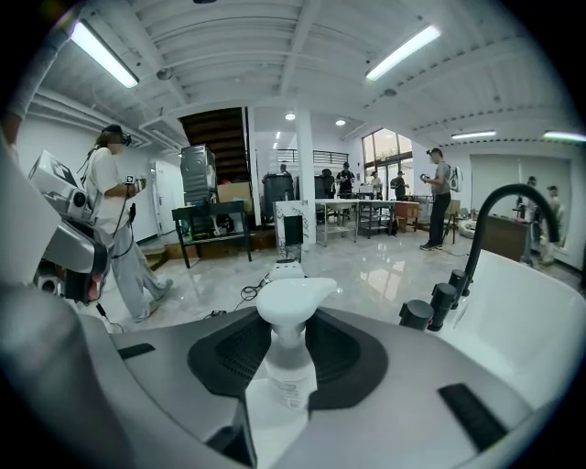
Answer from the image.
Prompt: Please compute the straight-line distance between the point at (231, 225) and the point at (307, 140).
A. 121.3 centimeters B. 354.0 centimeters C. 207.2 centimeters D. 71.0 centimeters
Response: C

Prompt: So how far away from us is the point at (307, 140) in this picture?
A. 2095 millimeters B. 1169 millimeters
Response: A

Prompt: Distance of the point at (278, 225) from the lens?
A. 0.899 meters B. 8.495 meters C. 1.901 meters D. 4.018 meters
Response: C

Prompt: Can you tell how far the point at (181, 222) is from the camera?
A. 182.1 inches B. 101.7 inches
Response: B

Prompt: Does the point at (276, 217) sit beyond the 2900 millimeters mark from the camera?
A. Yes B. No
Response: B

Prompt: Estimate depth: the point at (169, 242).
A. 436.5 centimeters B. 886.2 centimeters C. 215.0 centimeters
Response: C

